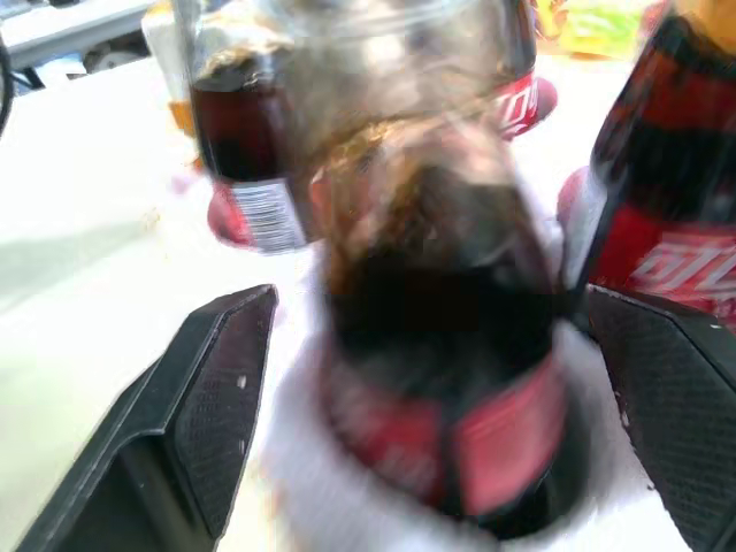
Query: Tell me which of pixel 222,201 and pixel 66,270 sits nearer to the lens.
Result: pixel 222,201
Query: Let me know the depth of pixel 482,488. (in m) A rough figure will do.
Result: about 0.09 m
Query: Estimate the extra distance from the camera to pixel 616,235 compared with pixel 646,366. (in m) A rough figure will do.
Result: about 0.03 m
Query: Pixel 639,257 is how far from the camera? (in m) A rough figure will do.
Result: about 0.11 m
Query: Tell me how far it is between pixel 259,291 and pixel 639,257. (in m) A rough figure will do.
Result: about 0.09 m
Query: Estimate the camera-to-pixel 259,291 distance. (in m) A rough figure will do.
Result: about 0.09 m
